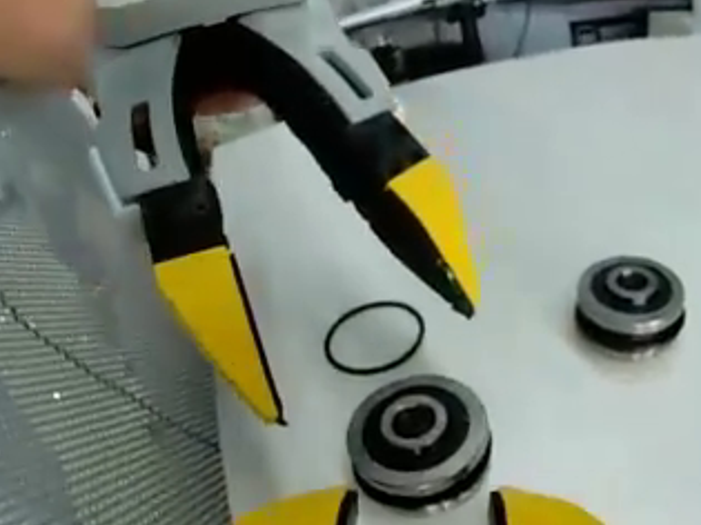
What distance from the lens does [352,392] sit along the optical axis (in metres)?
0.171

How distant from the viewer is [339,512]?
0.094m

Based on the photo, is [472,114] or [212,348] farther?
[472,114]

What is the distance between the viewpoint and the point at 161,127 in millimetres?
127

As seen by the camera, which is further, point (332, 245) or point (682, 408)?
point (332, 245)

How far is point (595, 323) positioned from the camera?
146 millimetres

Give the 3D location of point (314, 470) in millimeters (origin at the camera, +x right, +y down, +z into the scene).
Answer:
(-13, 68, 145)

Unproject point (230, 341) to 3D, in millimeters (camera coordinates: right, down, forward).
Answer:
(-30, 20, 114)

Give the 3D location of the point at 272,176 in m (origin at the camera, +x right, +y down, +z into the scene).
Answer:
(-0.069, -0.074, 0.403)

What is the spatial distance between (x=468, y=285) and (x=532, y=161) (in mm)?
202

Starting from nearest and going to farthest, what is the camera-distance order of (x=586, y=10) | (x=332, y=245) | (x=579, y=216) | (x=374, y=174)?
(x=374, y=174)
(x=579, y=216)
(x=332, y=245)
(x=586, y=10)

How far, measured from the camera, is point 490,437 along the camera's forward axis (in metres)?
0.130

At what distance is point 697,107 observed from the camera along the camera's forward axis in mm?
336

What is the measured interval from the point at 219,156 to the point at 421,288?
395 millimetres

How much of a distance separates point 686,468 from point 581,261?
0.114m

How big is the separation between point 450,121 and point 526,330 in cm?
29.4

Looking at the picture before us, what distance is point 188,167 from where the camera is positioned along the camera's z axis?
0.409ft

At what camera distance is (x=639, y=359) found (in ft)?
0.465

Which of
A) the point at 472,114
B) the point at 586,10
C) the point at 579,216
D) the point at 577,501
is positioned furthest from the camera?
the point at 586,10

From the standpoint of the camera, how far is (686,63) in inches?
19.13

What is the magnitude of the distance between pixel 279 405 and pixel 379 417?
0.032 meters

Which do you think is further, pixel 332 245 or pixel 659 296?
pixel 332 245

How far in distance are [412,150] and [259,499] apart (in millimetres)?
123
